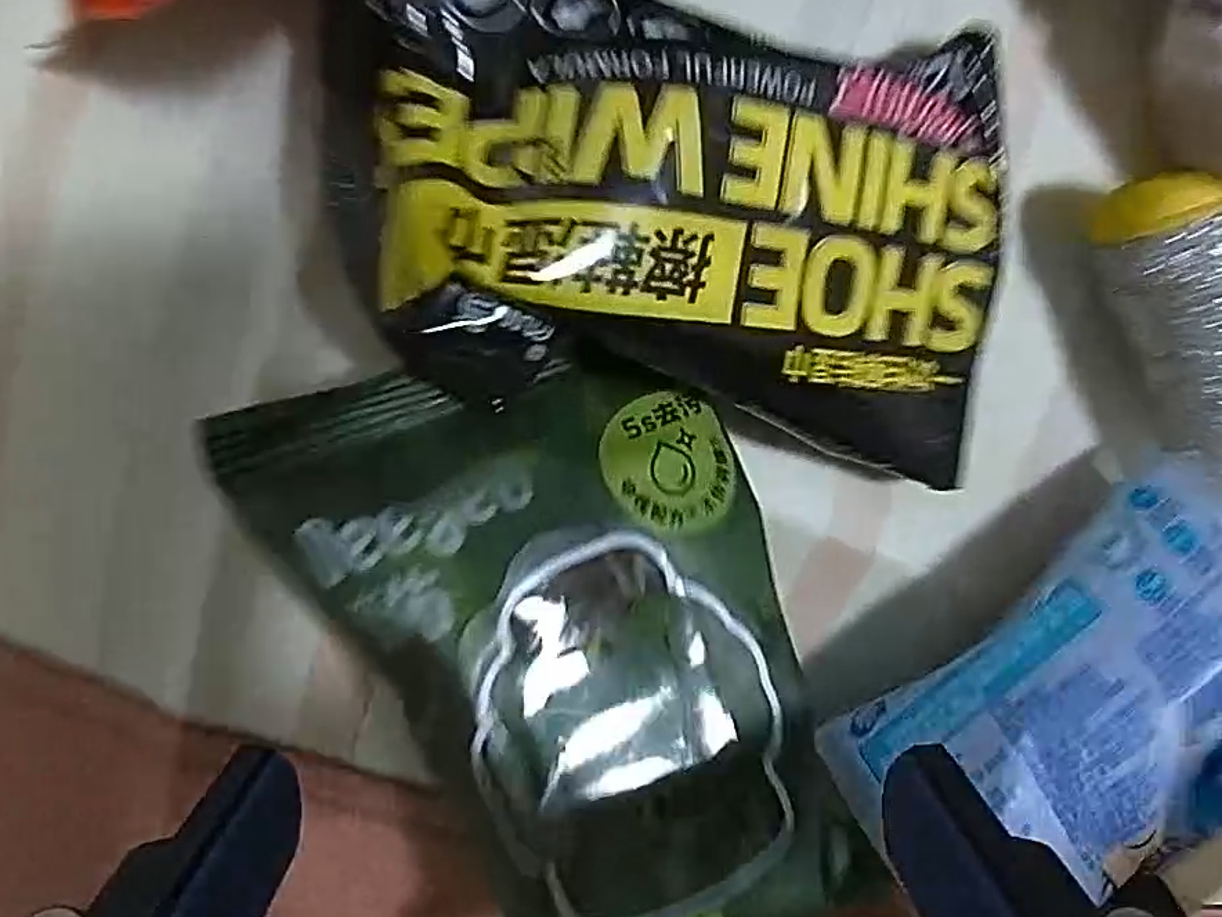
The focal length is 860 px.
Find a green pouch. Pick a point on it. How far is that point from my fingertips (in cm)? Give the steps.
Where the fingertips would meet: pixel (585, 746), depth ≈ 13.1 cm
Green pouch: pixel (555, 569), depth ≈ 12.6 cm
Forward = object depth - fingertip depth = 12.6 - 13.1 = -0.5 cm
Right of the fingertips ≈ -0.5 cm
Down from the fingertips ≈ -2.8 cm
Distance = sqrt(forward^2 + right^2 + down^2) = sqrt((-0.5)^2 + (-0.5)^2 + (-2.8)^2) = 2.9 cm
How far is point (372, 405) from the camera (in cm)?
12.6
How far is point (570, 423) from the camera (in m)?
0.13
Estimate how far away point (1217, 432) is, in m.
0.13
